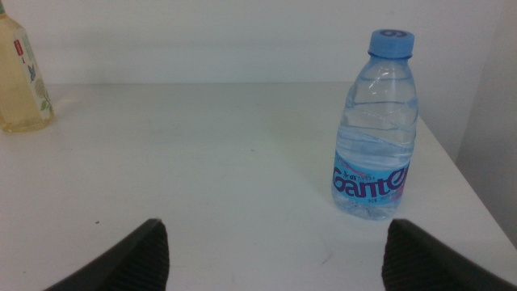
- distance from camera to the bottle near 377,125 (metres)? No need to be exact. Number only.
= 0.29
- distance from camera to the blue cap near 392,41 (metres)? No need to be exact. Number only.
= 0.26
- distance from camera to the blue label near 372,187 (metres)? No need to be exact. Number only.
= 0.31
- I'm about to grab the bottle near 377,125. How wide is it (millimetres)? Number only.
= 59
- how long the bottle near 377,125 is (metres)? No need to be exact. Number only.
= 0.17
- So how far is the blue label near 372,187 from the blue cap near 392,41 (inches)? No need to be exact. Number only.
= 5
